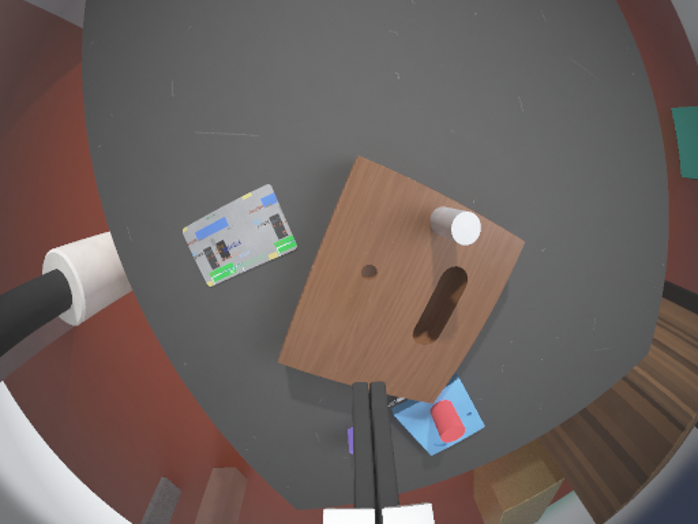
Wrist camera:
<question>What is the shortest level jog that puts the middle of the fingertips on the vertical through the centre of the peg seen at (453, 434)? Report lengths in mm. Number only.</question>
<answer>142</answer>
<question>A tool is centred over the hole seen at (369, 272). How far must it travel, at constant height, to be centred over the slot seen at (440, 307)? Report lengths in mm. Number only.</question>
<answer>62</answer>
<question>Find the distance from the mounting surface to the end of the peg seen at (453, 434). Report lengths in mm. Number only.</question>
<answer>38</answer>
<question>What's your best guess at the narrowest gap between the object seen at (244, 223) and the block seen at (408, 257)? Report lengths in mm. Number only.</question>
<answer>16</answer>
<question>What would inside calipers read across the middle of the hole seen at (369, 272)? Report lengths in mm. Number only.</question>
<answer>11</answer>
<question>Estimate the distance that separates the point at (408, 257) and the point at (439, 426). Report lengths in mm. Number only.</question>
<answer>169</answer>
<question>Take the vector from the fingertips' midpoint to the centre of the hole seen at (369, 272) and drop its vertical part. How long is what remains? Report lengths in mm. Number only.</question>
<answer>47</answer>
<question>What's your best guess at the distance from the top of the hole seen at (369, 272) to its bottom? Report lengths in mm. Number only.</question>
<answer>5</answer>
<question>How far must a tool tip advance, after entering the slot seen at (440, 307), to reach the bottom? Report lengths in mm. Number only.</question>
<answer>23</answer>
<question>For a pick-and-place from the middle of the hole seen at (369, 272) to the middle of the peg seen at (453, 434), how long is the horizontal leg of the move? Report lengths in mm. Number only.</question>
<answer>177</answer>
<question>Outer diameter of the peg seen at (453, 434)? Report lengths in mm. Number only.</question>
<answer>25</answer>
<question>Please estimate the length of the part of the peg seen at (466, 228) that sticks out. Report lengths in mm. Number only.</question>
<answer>37</answer>
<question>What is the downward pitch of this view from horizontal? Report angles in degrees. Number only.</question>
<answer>75</answer>
